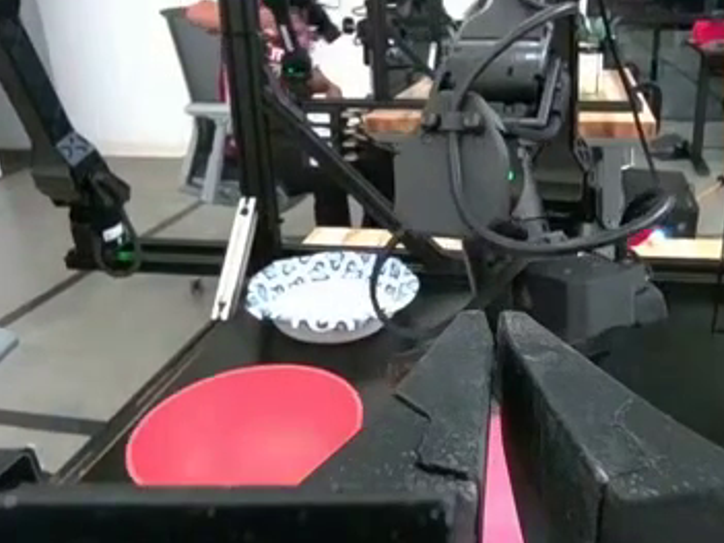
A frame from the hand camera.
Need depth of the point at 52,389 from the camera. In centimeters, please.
225.2
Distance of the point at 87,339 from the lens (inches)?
98.1
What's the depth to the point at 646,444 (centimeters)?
6.2
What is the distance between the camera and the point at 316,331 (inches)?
25.7
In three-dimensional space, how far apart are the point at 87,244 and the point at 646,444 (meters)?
0.927
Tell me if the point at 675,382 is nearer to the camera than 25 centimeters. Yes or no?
no
